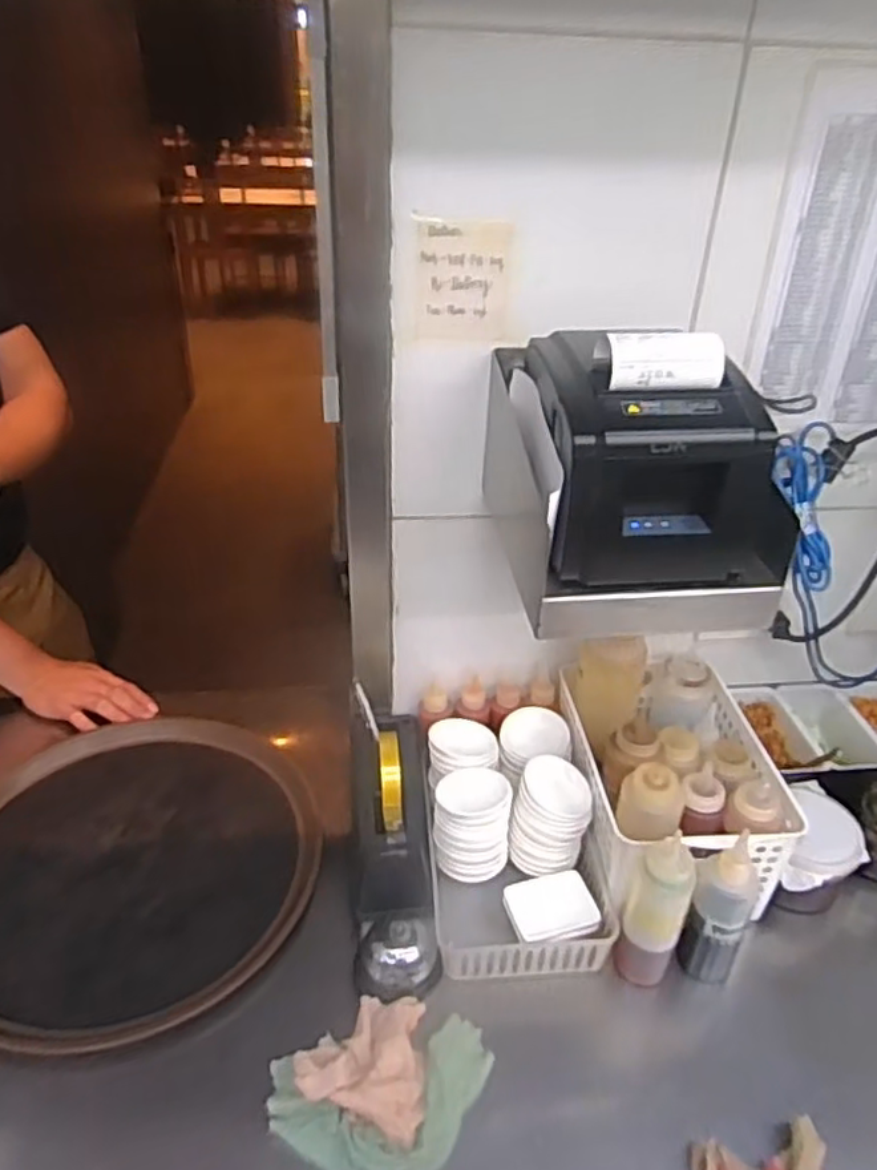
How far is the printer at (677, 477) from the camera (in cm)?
59.8
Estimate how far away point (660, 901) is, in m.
0.686
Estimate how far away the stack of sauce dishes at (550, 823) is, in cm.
80.6
